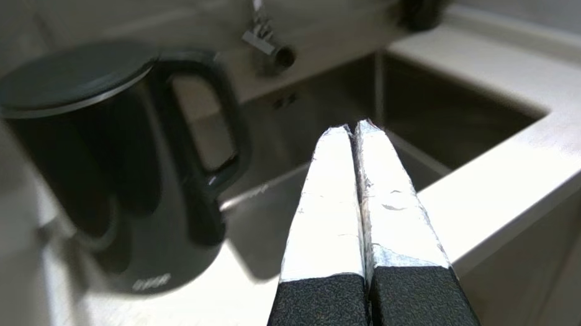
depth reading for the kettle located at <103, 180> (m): 0.335
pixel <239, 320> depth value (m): 0.387
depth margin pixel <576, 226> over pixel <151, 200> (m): 0.266
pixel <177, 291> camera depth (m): 0.423
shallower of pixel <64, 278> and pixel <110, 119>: pixel <110, 119>
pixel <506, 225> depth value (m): 0.427
